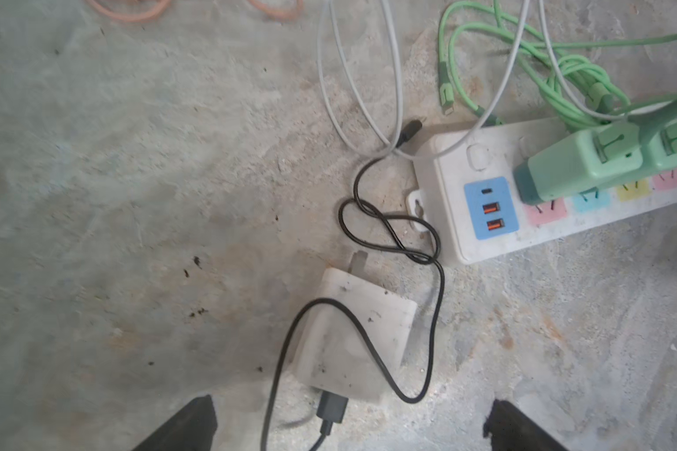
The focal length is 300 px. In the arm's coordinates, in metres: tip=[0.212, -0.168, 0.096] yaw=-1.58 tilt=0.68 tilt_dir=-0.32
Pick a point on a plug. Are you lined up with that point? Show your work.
Plug: at (351, 327)
Spot straight below the gripper: (322, 370)
Gap right in the picture ≈ 0.016 m
Gap up in the picture ≈ 0.018 m
Picture right, in the arm's axes = (cos(yaw), sin(yaw)) = (cos(-1.58), sin(-1.58)) = (-0.009, -1.000)
Picture up, in the arm's axes = (-sin(yaw), cos(yaw)) = (1.000, -0.009)
Move = gap right * picture right + gap up * picture up = 0.016 * (-0.009, -1.000) + 0.018 * (1.000, -0.009) = (0.018, -0.016) m
Target = tip + move = (0.212, -0.168) + (0.018, -0.016) = (0.230, -0.184) m
Length of the move = sqrt(0.018^2 + (-0.016)^2) = 0.024 m
Lined up (within 0.02 m)? 0.024 >= 0.02, so no
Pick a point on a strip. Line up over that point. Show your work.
Strip: at (447, 235)
Spot straight below the gripper: (322, 370)
Gap right in the picture ≈ 0.079 m
Gap up in the picture ≈ 0.068 m
Picture right, in the arm's axes = (cos(yaw), sin(yaw)) = (cos(-1.58), sin(-1.58)) = (-0.009, -1.000)
Picture up, in the arm's axes = (-sin(yaw), cos(yaw)) = (1.000, -0.009)
Move = gap right * picture right + gap up * picture up = 0.079 * (-0.009, -1.000) + 0.068 * (1.000, -0.009) = (0.067, -0.080) m
Target = tip + move = (0.212, -0.168) + (0.067, -0.080) = (0.279, -0.248) m
Length of the move = sqrt(0.067^2 + (-0.080)^2) = 0.104 m
Lined up before the move (within 0.02 m)? 0.104 >= 0.02, so no
